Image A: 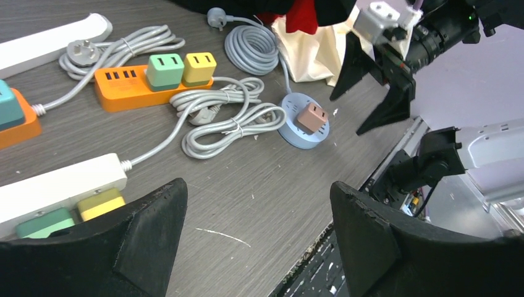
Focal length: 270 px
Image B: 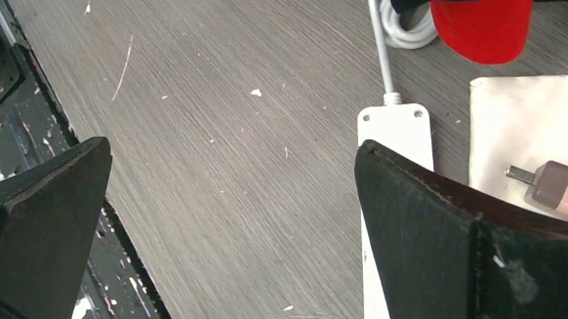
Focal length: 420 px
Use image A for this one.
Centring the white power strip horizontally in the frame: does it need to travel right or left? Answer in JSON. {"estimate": "right"}
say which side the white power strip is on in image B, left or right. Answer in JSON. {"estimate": "right"}
